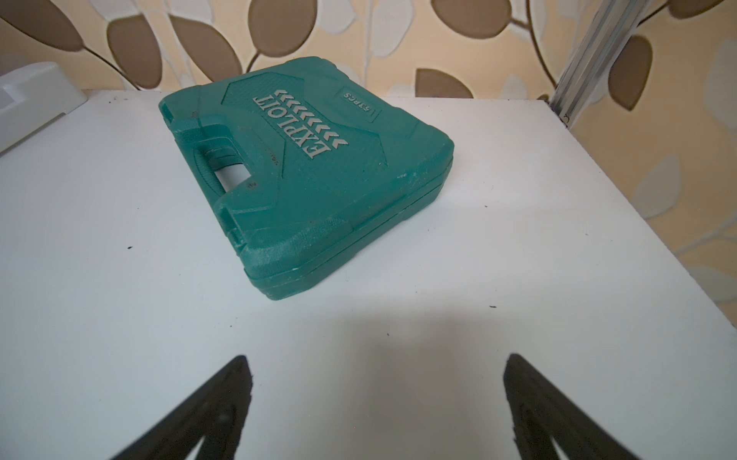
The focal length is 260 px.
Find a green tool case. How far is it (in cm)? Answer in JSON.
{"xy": [311, 175], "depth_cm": 19.4}
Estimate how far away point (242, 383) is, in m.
0.093
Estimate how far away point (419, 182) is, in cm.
20.4
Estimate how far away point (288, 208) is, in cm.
17.3
